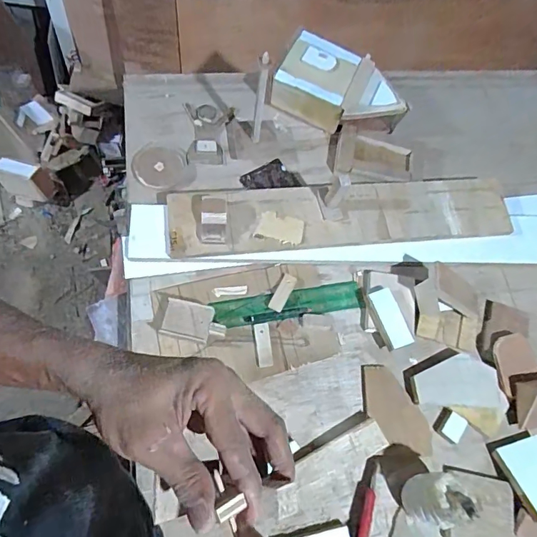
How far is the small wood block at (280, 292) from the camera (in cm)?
73.6
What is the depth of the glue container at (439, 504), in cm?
59.3
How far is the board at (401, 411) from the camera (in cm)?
68.4
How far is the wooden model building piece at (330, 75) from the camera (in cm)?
84.4
